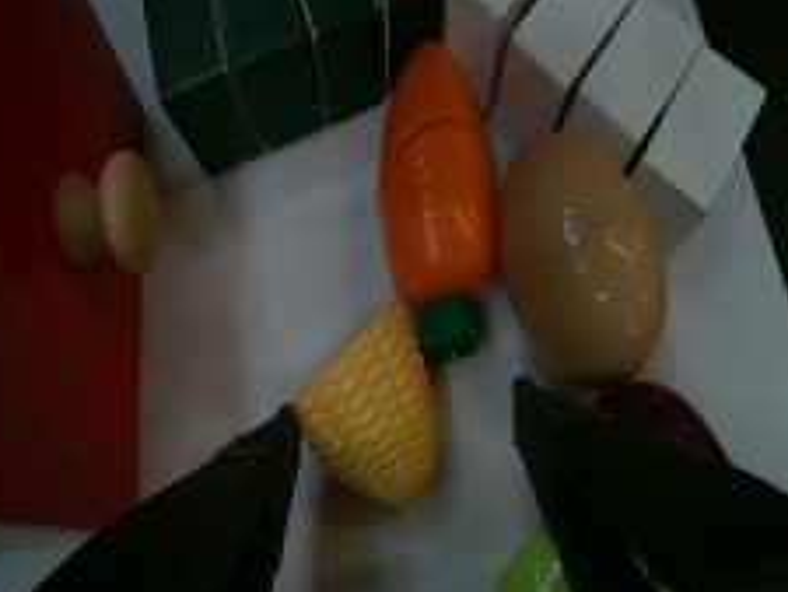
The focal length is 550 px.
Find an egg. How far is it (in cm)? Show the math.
Position in the image: (590, 260)
Edges: (509, 283), (655, 234)
Span in pixels = √((655 - 509)² + (283 - 234)²) = 154 px
Actual span ≈ 3.7 cm
Depth = focal length · actual span / span in pixels = 550 · 3.7 / 154 = 13.2 cm
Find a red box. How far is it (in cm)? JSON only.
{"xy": [19, 232], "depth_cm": 11.3}
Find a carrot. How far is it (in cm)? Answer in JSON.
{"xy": [436, 180], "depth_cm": 14.6}
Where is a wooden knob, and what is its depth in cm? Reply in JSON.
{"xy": [103, 215], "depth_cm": 12.5}
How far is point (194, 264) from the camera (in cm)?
18.0
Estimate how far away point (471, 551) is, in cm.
16.0
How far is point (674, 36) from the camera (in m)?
0.15
